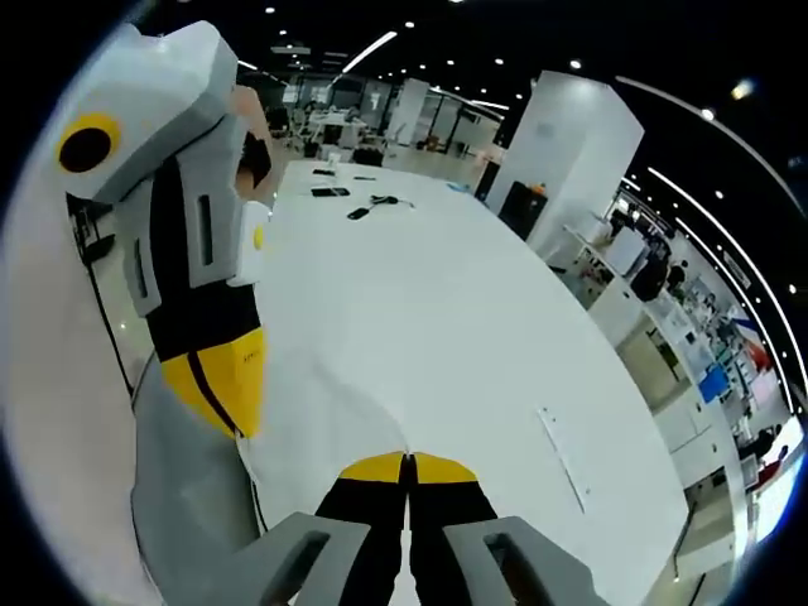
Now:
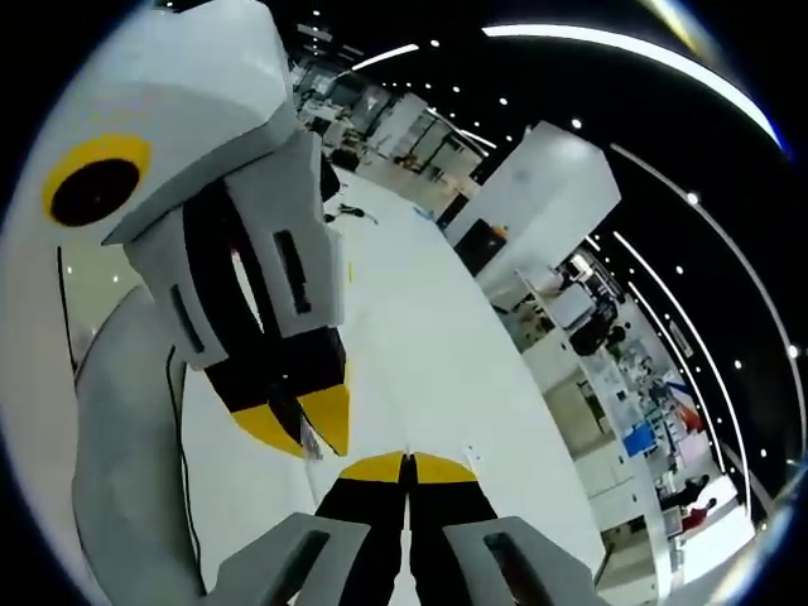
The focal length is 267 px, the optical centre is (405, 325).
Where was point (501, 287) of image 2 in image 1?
[554, 246]
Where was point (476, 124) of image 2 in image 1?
[483, 91]
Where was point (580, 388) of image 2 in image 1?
[650, 337]
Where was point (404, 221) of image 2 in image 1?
[441, 200]
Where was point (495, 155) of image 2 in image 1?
[511, 117]
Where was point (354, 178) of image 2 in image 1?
[383, 171]
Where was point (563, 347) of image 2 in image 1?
[626, 296]
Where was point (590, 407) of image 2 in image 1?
[662, 355]
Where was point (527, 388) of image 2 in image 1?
[597, 344]
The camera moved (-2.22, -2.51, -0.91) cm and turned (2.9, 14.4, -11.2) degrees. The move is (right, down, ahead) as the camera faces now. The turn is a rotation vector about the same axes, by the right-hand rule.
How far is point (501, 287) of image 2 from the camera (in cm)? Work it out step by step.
In image 1: (554, 246)
Lens distortion: too large to triangulate
Estimated depth ≈ 291.4 cm
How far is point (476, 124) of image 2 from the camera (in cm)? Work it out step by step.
In image 1: (483, 91)
Lens distortion: too large to triangulate
Estimated depth ≈ 450.2 cm
